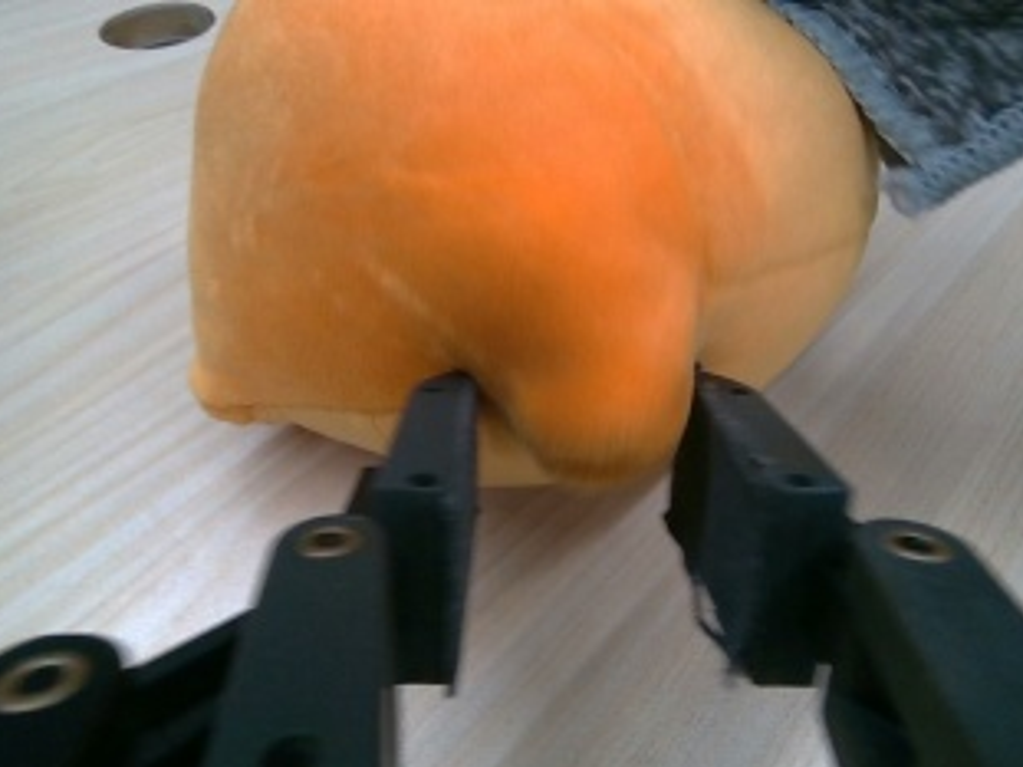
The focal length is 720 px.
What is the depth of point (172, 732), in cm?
6.1
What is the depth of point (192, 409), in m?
0.176
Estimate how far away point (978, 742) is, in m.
0.047
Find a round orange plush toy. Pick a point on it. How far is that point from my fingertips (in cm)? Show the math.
Where the fingertips would meet: pixel (577, 442), depth ≈ 11.4 cm
Round orange plush toy: pixel (534, 192), depth ≈ 10.1 cm
Forward = object depth − fingertip depth = 10.1 − 11.4 = -1.3 cm
Right of the fingertips ≈ -0.7 cm
Down from the fingertips ≈ -3.6 cm
Straight-line distance = √(forward² + right² + down²) = √((-1.3)² + (-0.7)² + (-3.6)²) = 3.9 cm
